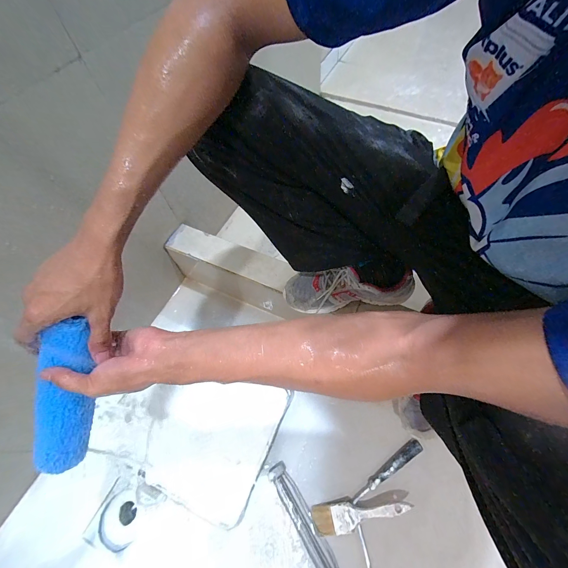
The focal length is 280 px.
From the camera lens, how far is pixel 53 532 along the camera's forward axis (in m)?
0.625

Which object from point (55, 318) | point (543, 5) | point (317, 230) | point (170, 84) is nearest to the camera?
point (543, 5)

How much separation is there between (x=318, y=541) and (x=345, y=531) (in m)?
0.057

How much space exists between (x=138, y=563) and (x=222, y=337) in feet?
2.042

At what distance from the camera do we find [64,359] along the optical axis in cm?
33.7

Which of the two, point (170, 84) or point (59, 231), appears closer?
point (170, 84)

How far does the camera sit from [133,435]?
0.648 meters

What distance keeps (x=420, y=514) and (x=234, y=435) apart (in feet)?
1.398

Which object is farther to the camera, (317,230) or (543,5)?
(317,230)

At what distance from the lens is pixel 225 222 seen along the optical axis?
982 millimetres

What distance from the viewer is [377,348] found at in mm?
272

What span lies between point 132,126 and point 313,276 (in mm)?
448

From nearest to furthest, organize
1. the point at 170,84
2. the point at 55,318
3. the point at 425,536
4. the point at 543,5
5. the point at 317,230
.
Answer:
the point at 543,5 < the point at 170,84 < the point at 55,318 < the point at 317,230 < the point at 425,536

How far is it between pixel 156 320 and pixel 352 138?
71.2 cm

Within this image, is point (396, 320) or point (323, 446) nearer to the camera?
point (396, 320)

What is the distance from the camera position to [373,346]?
27.5 centimetres

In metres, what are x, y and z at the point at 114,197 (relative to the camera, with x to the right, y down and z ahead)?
(-0.170, -0.087, 0.289)

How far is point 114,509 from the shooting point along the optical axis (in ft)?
2.153

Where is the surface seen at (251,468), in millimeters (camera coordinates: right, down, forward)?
(-66, 387, 610)

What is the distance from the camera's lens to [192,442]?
24.95 inches

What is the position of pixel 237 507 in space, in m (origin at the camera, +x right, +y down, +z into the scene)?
(-0.090, 0.438, 0.575)

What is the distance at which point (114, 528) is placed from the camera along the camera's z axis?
0.645 m

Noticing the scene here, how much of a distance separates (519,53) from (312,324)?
26.8cm
